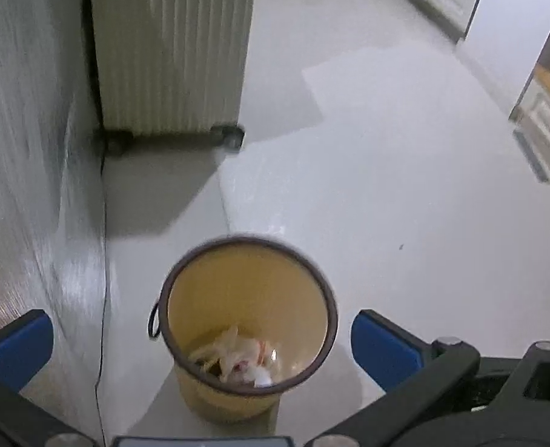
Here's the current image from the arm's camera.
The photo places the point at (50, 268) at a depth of 45.5 centimeters.
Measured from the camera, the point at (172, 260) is 96.4 centimeters away.
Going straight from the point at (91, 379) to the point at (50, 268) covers 30.4 centimeters.
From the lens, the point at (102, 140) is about 108.1 centimeters away.
